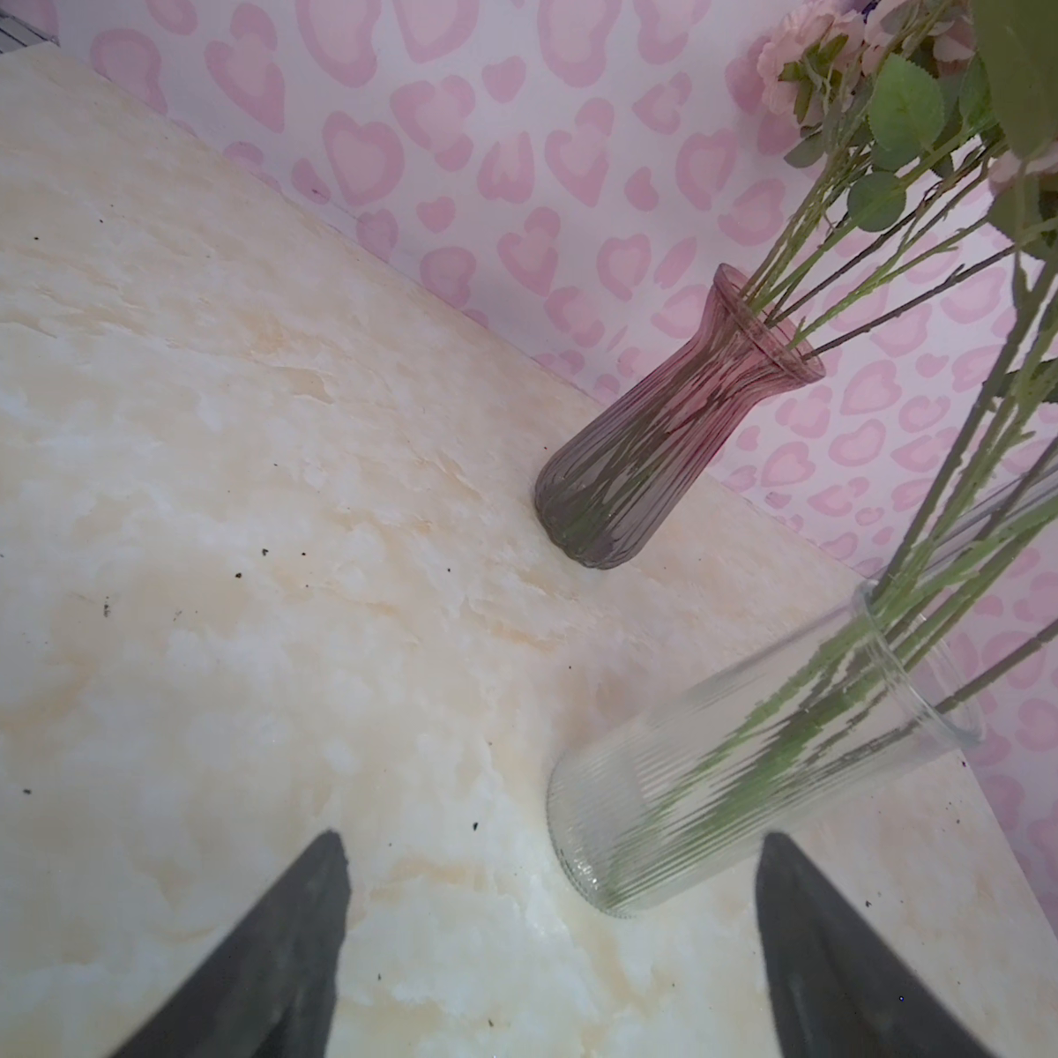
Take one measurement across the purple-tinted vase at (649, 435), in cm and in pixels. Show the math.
True size ≈ 22.8 cm
Opposite edges: (547, 534), (781, 311)
Size in the image = √((781 − 547)² + (534 − 311)²) = 323 px
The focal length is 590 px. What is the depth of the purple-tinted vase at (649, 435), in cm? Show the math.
Distance from the camera = focal length × true size ÷ size in the image = 590 × 22.8 ÷ 323 = 41.6 cm
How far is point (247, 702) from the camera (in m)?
0.27
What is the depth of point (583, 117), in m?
0.54
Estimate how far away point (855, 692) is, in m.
0.22
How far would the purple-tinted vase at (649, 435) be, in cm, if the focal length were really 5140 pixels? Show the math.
Distance from the camera = focal length × true size ÷ size in the image = 5140 × 22.8 ÷ 323 = 362.8 cm
